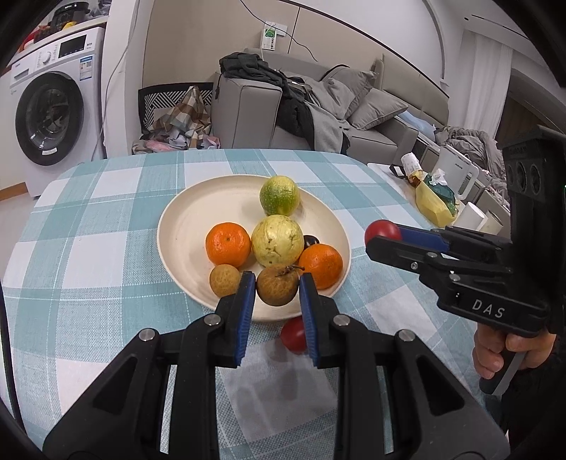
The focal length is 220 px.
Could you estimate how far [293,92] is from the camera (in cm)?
88.6

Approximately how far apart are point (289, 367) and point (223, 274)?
0.300 feet

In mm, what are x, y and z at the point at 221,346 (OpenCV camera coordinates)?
(-21, 47, 70)

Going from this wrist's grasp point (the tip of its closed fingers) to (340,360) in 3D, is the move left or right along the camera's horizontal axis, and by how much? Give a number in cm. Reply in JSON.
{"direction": "right", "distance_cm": 2.4}

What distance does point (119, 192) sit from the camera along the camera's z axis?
9.69 inches

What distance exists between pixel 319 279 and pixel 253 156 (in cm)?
28.6

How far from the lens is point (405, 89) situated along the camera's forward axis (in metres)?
1.670

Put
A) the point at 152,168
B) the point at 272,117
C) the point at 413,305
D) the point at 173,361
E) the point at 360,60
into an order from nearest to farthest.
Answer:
the point at 173,361 < the point at 413,305 < the point at 152,168 < the point at 272,117 < the point at 360,60

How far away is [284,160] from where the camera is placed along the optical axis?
1.339 ft

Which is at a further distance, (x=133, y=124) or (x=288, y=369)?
(x=133, y=124)

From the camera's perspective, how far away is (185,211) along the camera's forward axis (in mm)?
230

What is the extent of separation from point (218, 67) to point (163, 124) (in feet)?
1.785

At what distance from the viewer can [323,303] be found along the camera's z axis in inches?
3.70

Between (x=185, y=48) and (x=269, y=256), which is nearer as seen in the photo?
(x=269, y=256)

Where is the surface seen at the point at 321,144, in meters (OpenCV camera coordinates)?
(0.216, -0.372, 0.992)

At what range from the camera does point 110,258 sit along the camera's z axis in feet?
0.565

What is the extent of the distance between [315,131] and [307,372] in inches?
39.12

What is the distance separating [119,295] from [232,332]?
5.74 inches

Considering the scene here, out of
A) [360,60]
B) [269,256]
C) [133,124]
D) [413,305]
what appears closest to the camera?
[269,256]

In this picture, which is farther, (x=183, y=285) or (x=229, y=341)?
(x=183, y=285)

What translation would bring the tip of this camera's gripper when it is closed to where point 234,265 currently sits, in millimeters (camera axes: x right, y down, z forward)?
(-36, 3, 52)

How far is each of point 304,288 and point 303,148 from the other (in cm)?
99.7

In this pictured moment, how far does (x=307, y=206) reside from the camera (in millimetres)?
280

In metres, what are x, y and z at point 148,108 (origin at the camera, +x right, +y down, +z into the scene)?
(-0.866, -0.760, 1.134)

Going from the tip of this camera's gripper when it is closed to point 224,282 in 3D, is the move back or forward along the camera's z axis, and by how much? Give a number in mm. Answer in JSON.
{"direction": "forward", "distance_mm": 28}

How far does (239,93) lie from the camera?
0.752 metres

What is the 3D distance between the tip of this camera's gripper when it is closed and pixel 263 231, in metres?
0.061
